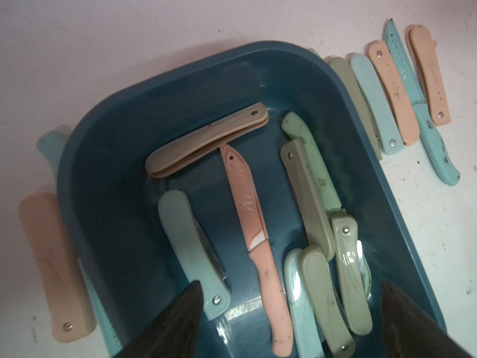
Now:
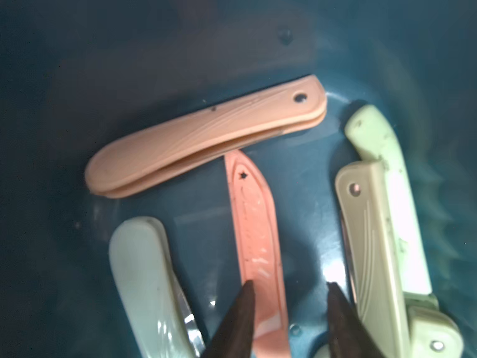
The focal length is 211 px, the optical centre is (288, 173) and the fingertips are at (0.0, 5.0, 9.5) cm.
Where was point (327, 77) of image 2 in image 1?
[267, 101]
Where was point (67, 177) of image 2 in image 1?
[133, 170]
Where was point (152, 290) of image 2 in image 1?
[185, 228]
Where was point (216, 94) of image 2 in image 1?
[209, 117]
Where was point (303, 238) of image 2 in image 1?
[268, 189]
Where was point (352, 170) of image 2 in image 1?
[287, 145]
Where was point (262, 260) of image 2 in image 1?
[248, 203]
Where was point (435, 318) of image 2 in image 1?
[342, 216]
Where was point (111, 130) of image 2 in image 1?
[154, 143]
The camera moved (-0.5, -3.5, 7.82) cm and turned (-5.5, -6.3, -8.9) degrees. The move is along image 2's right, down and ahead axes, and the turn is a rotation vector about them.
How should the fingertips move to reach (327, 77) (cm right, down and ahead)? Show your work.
Same point in image 1: (267, 101)
Lens distortion: small
With the camera's turn undone = (267, 101) rotated by (5.5, 6.3, 8.9) degrees = (303, 77)
Shift in x = 303 - 327 = -24 px
Pixels from centre = 303 - 288 = 15 px
Depth = (focal length * move right - pixels from centre * move ahead) / shift = (211 * (-0.5) - 15 * 7.82) / (-24) = (-105.5 - 117.3) / (-24) = -222.8 / (-24) = 9.3 cm
Right of the camera: about 1.7 cm
Down from the camera: about -4.0 cm
From the fingertips = (right, down, depth) - fingertips = (1.7, -4.0, 9.3) - (0.0, 5.0, 9.5) = (1.7, -9.0, -0.2) cm
If I closed now, would that point be between the fingertips? no
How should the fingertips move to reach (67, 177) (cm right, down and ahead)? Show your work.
Same point in image 1: (133, 170)
Lens distortion: small
With the camera's turn undone = (133, 170) rotated by (5.5, 6.3, 8.9) degrees = (168, 130)
Shift in x = 168 - 67 = 101 px
Pixels from centre = 168 - 288 = -120 px
Depth = (focal length * move right - pixels from centre * move ahead) / shift = (211 * (-0.5) - (-120) * 7.82) / 101 = (-105.5 - (-938.4)) / 101 = 832.9 / 101 = 8.2 cm
Right of the camera = (x - centre x) * depth / focal length = (67 - 288) * 8.2 / 211 = -8.6 cm
Down from the camera = (y - centre y) * depth / focal length = (177 - 173) * 8.2 / 211 = 0.2 cm
From the fingertips = (right, down, depth) - fingertips = (-8.6, 0.2, 8.2) - (0.0, 5.0, 9.5) = (-8.6, -4.8, -1.3) cm
If I closed now, would that point be between the fingertips? no
